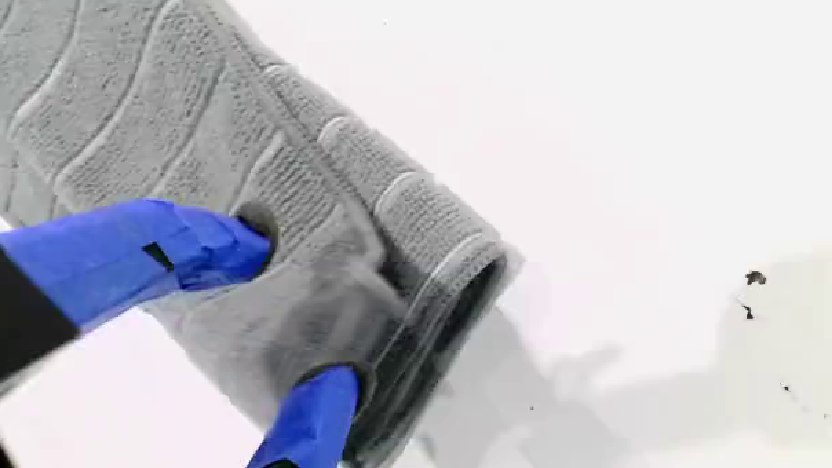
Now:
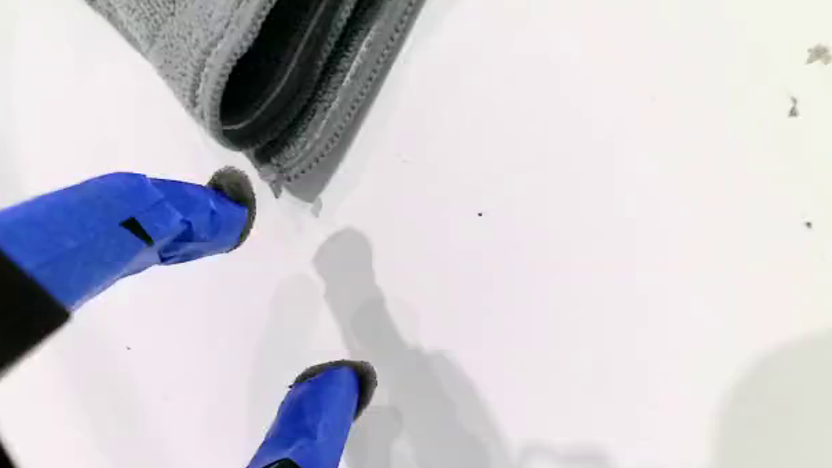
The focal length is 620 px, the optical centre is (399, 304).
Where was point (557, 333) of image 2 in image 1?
[588, 451]
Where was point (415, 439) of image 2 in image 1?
out of view
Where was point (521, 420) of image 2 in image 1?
out of view
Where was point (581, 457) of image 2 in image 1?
out of view
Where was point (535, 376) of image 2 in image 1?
out of view
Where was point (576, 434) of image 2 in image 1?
out of view
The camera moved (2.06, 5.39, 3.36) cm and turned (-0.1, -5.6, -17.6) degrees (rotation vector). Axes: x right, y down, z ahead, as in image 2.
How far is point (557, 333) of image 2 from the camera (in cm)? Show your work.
Match in image 1: (588, 451)
Lens distortion: small
Corrected for the turn = (588, 451) rotated by (0.1, 5.6, 17.6) degrees = (600, 516)
Shift in y = 516 - 333 = 183 px
Pixels from centre = 516 - 304 = 212 px
Depth = (focal length · move down - pixels from centre · move ahead) / shift = (620 · 5.39 - 212 · 3.36) / 183 = (3341.8 - 712.32) / 183 = 2629.48 / 183 = 14.4 cm
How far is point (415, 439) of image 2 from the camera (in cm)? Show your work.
Match in image 1: out of view, so can't triangulate
Depth by eye ≈ 17.2 cm
